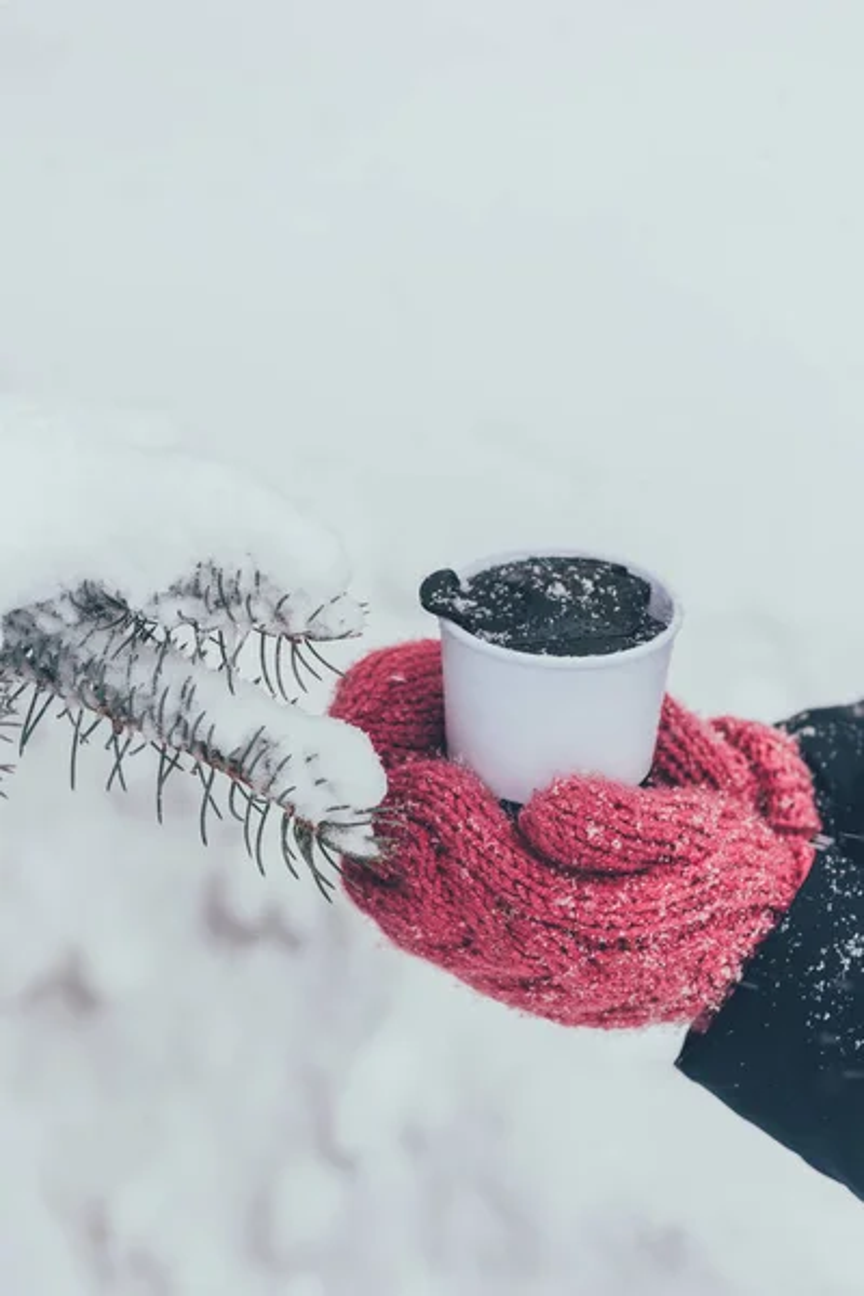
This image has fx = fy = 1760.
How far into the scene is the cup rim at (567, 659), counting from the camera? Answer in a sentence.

In camera coordinates, the cup rim at (567, 659) has a depth of 636 millimetres.

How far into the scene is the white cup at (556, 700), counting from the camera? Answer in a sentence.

In camera coordinates, the white cup at (556, 700) has a depth of 651 millimetres.

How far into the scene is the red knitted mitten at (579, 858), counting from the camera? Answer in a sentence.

In camera coordinates, the red knitted mitten at (579, 858) has a depth of 651 millimetres.

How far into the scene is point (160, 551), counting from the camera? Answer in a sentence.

In camera coordinates, point (160, 551) has a depth of 571 millimetres.

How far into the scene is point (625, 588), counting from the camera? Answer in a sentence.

In camera coordinates, point (625, 588) has a depth of 679 millimetres.

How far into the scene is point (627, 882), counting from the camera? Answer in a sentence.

In camera coordinates, point (627, 882) has a depth of 663 millimetres.

